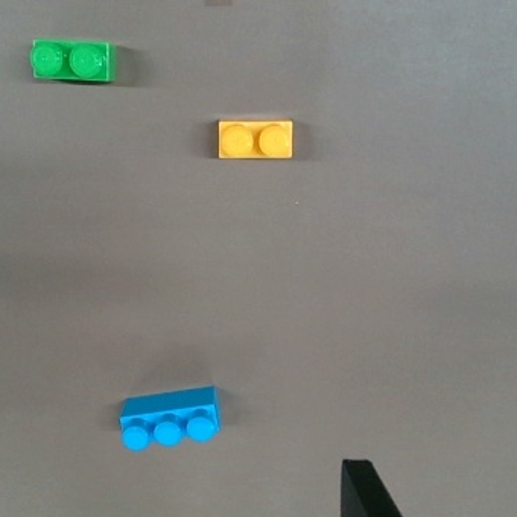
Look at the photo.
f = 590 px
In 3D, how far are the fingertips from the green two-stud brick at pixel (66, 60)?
Estimated at 396mm.
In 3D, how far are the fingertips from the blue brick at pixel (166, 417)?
Estimated at 428mm.
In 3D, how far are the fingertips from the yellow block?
Estimated at 367mm.
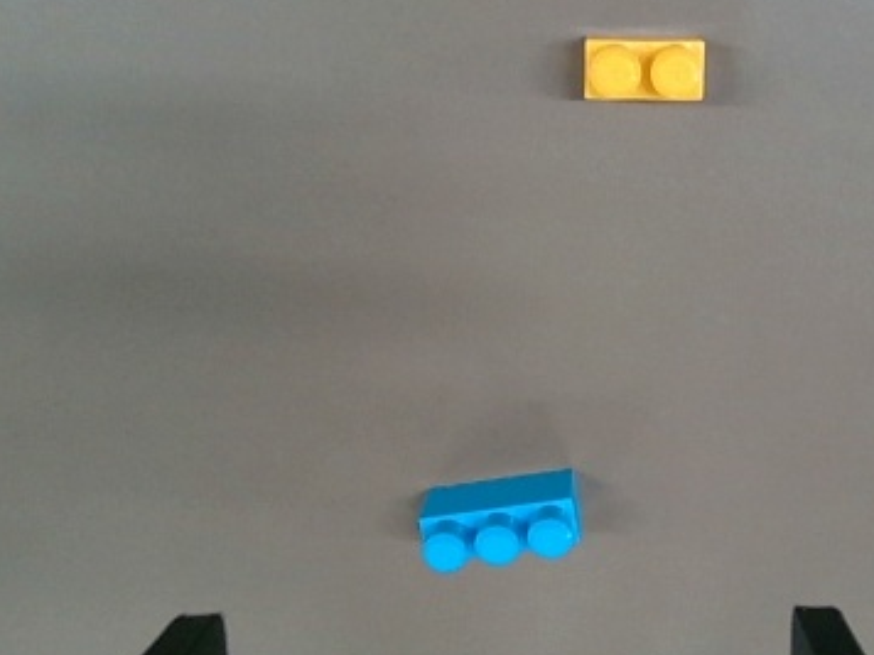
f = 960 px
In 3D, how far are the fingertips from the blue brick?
Estimated at 424mm.
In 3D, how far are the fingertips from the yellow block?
Estimated at 366mm.
